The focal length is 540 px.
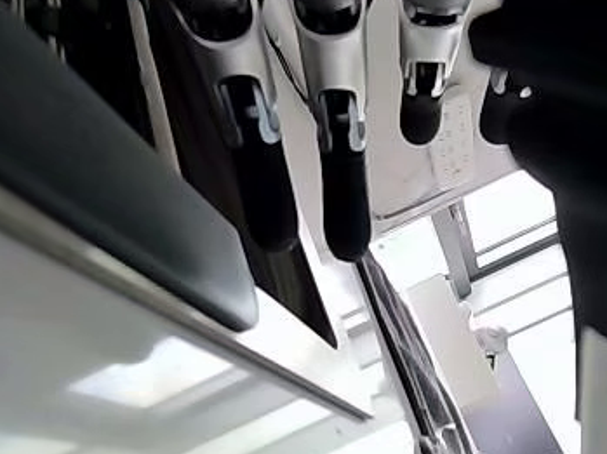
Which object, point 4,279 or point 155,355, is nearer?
point 4,279

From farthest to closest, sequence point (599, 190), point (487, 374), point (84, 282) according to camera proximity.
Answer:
point (487, 374)
point (84, 282)
point (599, 190)

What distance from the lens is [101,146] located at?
0.086 meters

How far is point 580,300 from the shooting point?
6.4 centimetres

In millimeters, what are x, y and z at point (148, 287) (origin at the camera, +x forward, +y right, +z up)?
(86, -22, -9)

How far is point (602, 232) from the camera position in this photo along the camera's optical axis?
0.055m

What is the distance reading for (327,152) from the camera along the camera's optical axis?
0.531 ft

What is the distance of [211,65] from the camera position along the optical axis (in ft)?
0.424

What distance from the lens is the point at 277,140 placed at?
0.153m

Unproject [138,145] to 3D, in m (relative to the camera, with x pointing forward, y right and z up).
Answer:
(0.099, -0.027, 0.013)

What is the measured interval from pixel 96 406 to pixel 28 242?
0.019 m

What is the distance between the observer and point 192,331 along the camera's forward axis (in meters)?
0.097

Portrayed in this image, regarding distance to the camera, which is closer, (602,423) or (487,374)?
(602,423)

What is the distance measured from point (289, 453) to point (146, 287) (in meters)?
0.058

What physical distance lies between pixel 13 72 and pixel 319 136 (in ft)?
0.313

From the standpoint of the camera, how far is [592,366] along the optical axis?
0.065 metres

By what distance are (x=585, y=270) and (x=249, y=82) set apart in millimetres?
97

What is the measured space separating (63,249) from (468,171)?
0.987 metres

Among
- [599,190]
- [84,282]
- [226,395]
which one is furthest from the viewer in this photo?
[226,395]

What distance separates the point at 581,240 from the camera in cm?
5.8

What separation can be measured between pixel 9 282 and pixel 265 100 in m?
0.093

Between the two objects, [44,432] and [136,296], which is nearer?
[44,432]

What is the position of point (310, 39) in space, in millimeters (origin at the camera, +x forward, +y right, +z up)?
(140, 2, 46)
